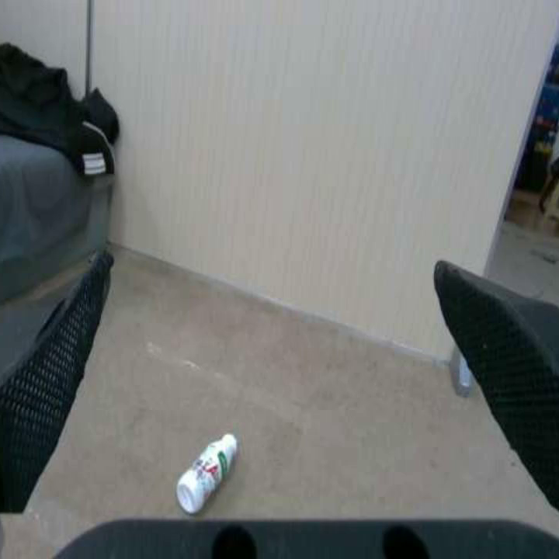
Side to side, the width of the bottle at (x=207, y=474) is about 0.056 m.
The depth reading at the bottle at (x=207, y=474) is 0.626 m.
